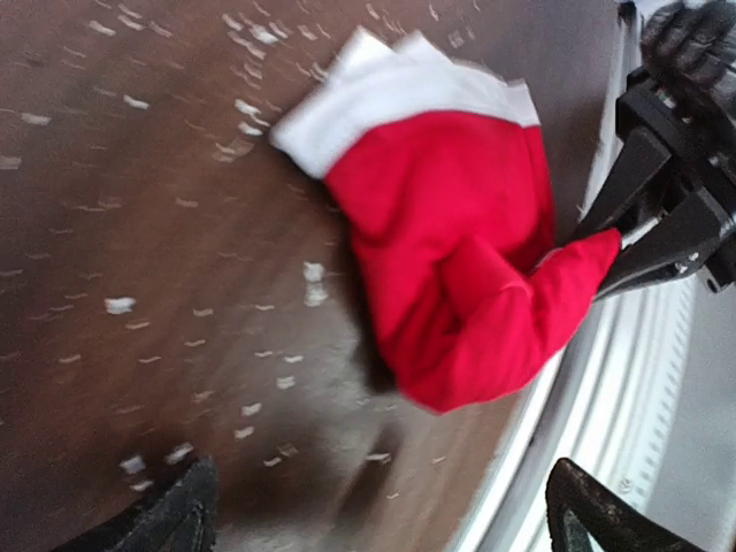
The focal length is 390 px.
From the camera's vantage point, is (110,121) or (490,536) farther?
(490,536)

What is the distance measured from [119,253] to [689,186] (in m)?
0.20

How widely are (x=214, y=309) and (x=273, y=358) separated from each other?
25 mm

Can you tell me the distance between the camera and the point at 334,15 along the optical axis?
152 mm

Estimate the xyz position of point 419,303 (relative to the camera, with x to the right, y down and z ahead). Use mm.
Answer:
(13, 5, 126)

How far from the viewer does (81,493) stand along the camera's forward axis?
86 mm

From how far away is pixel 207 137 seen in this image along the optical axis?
12.1 centimetres

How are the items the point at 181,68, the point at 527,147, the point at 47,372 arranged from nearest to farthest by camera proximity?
the point at 47,372 → the point at 181,68 → the point at 527,147

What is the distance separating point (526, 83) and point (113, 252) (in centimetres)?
23.3

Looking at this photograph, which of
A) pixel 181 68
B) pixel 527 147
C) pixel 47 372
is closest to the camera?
pixel 47 372

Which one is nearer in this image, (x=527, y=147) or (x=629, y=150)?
(x=629, y=150)

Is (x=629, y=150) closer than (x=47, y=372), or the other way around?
(x=47, y=372)

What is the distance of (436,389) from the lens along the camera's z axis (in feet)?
0.37

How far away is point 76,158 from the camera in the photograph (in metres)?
0.10

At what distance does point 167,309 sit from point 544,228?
0.484 feet

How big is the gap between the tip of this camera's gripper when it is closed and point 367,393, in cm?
4.2

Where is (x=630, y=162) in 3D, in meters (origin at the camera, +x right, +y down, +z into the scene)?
(0.098, -0.048, 0.123)

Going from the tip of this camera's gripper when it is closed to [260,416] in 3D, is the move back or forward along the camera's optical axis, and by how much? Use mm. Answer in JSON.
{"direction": "forward", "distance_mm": 23}

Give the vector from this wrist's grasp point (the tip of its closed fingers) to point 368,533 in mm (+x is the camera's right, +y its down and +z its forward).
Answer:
(-5, 39, 31)

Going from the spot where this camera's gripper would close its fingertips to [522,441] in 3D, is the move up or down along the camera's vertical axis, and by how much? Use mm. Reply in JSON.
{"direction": "down", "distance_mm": 29}

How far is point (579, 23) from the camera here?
0.27m

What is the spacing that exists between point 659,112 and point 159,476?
224 mm

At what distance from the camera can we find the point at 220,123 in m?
0.12

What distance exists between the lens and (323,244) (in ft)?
0.44

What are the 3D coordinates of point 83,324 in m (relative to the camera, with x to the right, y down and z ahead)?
(-0.092, 0.012, 0.096)

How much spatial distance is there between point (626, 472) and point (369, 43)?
0.924ft

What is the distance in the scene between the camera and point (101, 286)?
10.0 cm
